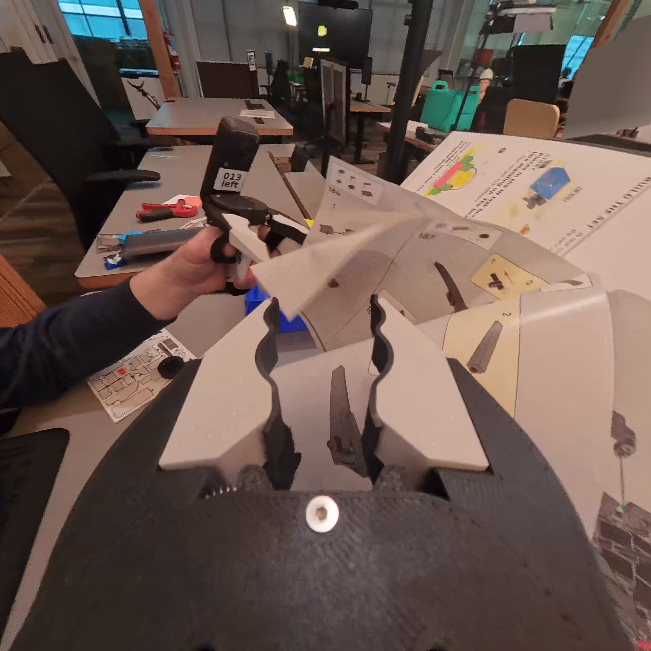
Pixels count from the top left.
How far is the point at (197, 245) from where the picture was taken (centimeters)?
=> 32.9 centimeters
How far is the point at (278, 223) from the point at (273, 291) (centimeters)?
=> 17.2 centimeters
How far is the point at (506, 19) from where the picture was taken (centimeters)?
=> 144.3 centimeters
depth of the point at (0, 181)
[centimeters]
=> 257.2 centimeters
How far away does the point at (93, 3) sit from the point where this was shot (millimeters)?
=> 4533 millimeters
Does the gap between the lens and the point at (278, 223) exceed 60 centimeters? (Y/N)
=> N
